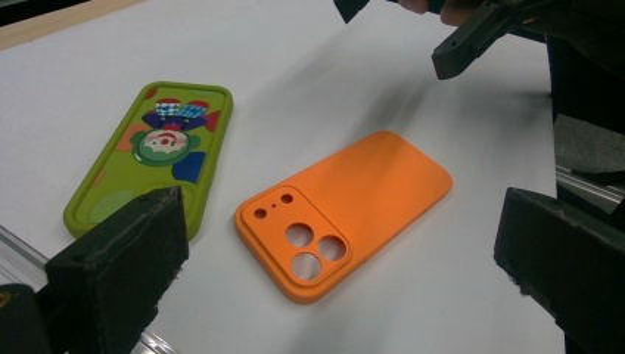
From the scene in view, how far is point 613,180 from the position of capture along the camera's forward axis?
3.992 ft

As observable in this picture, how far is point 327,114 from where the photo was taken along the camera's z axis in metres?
0.296

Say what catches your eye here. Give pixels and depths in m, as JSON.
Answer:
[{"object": "orange phone case", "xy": [339, 213], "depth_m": 0.206}]

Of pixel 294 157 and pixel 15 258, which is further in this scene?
pixel 294 157

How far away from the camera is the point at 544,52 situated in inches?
17.57

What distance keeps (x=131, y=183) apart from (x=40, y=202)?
5.8 centimetres

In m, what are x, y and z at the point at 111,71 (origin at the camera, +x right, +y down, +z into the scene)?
(-0.192, -0.101, 0.303)

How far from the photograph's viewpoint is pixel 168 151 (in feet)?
0.739

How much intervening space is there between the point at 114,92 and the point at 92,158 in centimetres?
8.3

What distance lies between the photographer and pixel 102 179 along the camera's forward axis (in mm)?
203

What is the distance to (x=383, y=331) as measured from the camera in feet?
0.569

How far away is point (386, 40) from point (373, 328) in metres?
0.358

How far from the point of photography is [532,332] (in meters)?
0.183

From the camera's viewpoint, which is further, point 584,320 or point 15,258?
point 15,258

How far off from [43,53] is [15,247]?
0.742ft

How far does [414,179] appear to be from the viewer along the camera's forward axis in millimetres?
235

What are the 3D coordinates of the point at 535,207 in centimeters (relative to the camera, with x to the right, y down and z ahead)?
(5.3, 0.7, 7.5)

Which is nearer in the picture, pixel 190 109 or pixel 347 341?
pixel 347 341
